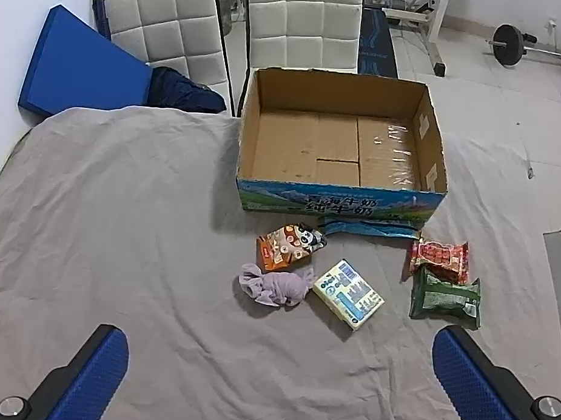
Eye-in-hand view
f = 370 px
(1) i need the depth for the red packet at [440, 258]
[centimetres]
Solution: 58.7 cm.
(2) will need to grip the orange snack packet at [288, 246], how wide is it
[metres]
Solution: 0.061 m.
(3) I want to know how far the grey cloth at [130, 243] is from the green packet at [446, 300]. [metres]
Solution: 0.541 m.
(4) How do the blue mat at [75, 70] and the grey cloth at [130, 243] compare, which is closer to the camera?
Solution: The grey cloth.
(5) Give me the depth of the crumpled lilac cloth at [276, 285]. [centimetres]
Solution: 55.7 cm.
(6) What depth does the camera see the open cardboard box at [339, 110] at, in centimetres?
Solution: 74.3 cm.
